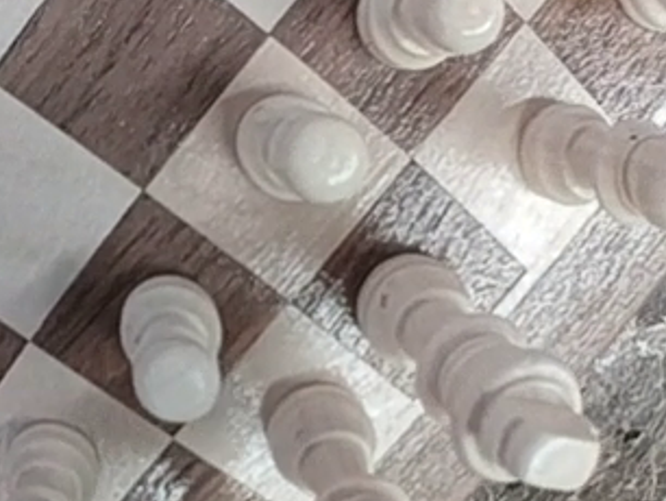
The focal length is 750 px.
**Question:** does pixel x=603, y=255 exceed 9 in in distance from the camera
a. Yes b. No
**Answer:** b

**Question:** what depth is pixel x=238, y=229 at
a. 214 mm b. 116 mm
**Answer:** b

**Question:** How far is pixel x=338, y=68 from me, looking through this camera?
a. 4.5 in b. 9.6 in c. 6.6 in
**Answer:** a

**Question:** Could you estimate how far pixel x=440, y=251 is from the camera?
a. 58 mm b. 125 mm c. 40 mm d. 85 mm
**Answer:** b

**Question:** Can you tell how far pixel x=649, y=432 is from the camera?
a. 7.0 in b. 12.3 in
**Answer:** a

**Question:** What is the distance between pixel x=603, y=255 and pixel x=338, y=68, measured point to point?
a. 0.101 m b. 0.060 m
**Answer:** b

